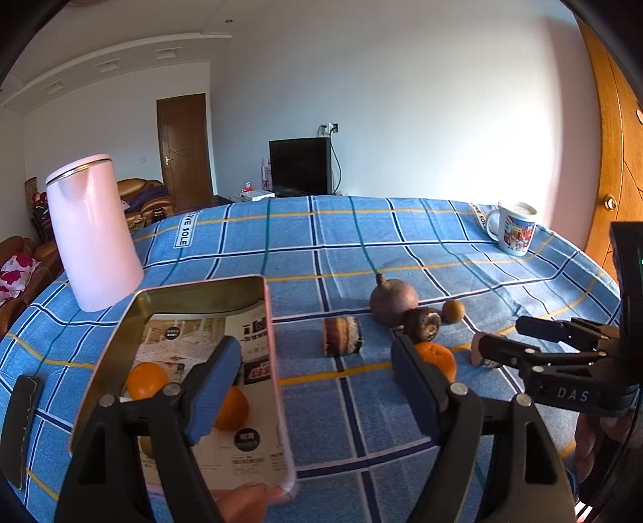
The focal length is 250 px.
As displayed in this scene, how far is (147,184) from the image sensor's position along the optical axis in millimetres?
2843

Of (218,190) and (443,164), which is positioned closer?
(443,164)

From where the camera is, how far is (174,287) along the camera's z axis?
0.758 feet

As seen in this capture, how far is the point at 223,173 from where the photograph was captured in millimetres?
3565

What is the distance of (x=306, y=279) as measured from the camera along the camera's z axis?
12.59 inches

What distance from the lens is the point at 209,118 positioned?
337.8cm

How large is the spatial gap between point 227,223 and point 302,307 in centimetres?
24.0

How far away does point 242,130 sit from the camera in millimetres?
2634

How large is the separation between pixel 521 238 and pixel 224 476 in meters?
0.57

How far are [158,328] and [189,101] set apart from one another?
14.875ft

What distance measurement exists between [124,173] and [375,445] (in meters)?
4.39

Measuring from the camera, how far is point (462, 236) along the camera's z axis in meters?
0.43

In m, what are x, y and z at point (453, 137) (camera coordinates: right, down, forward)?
(0.718, -0.707, 0.971)

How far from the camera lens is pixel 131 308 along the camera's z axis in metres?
0.20

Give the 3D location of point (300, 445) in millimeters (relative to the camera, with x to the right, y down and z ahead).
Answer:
(-10, 115, 137)

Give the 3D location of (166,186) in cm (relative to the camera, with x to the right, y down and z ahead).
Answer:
(-250.9, -150.5, 341.1)

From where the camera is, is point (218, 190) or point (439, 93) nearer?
point (439, 93)

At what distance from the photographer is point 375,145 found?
136.9 cm

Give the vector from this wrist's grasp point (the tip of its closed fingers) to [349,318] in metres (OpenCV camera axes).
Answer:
(0.030, 0.002, 0.077)

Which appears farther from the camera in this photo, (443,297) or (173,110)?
(173,110)

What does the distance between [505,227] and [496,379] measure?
359 mm

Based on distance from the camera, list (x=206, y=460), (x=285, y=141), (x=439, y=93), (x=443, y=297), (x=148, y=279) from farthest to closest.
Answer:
(x=285, y=141), (x=439, y=93), (x=148, y=279), (x=443, y=297), (x=206, y=460)

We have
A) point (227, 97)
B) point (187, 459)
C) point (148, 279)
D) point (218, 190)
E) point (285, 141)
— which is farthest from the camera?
point (218, 190)

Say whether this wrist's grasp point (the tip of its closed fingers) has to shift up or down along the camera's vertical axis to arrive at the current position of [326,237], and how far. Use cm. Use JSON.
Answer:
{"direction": "up", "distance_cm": 9.6}

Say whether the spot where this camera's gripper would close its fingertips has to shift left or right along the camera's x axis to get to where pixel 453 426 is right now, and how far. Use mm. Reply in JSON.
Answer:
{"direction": "right", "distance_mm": 41}

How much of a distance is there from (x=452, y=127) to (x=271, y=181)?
1758mm

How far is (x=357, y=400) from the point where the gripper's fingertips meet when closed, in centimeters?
7.7
